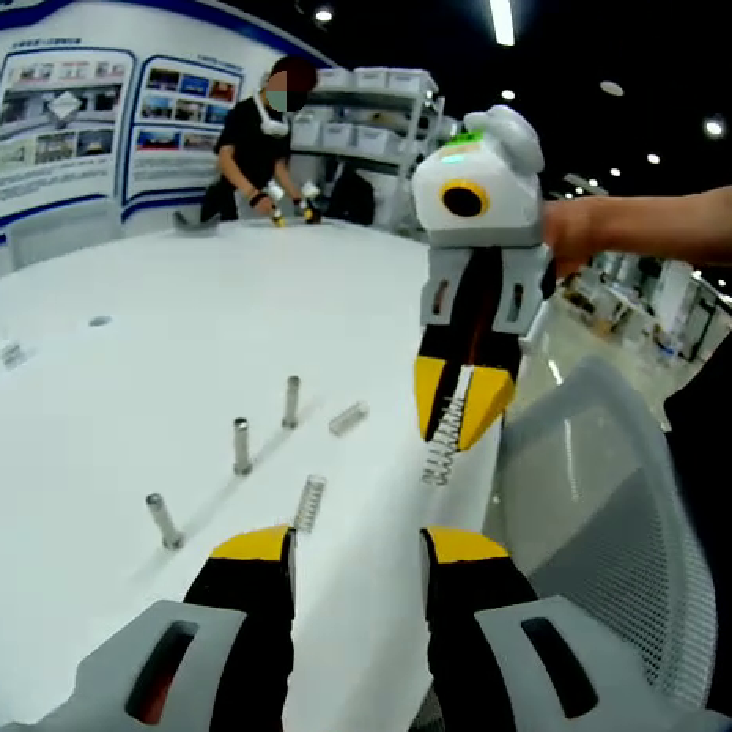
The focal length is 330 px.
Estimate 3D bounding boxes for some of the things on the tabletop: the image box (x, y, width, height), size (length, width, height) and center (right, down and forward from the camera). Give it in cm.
metal cylinder: [146, 493, 37, 58]; [1.2, 1.1, 5.9]; [-13.3, 10.9, 17.6] cm
metal cylinder: [233, 417, 19, 58]; [1.1, 0.7, 5.7]; [-10.2, 7.1, 25.6] cm

